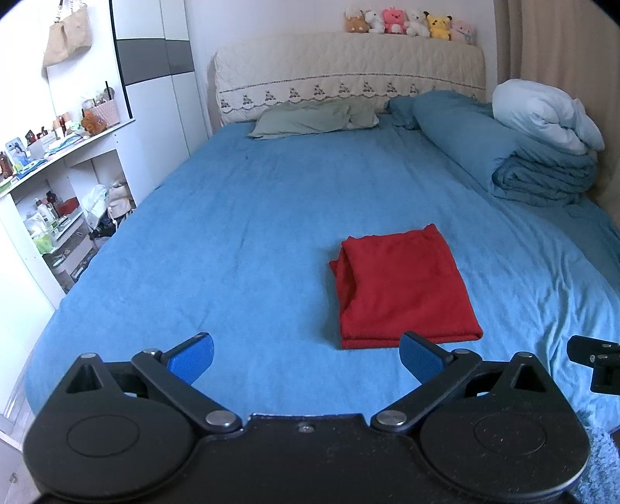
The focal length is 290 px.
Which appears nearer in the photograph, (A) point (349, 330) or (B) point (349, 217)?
(A) point (349, 330)

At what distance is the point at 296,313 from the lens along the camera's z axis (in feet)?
1.520

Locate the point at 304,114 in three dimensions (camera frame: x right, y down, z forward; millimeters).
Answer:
(-8, -810, 1336)

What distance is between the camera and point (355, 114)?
1309 millimetres

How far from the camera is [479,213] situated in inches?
25.05

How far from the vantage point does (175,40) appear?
4.082 feet

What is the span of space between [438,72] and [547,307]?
165.8 cm

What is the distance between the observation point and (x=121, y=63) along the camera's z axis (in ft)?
2.753

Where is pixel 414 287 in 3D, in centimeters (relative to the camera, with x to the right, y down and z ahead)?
(18.3, 2.8, 46.4)

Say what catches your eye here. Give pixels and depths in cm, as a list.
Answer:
- rolled blue duvet (515, 155): 62.2 cm
- blue bed sheet (241, 239): 64.8 cm
- green pillow (310, 117): 132.5 cm
- red garment (404, 284): 47.3 cm
- headboard (349, 73): 144.1 cm

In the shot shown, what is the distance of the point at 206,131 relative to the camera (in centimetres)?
177.4

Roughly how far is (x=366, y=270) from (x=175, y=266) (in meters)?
0.413

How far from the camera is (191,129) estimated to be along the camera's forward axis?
62.77 inches

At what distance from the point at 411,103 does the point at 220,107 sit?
1.209 meters

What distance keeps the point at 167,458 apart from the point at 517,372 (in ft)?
0.336

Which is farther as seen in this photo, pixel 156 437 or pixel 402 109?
pixel 402 109

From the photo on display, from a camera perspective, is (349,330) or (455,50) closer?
(349,330)

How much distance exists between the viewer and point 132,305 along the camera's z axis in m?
0.514
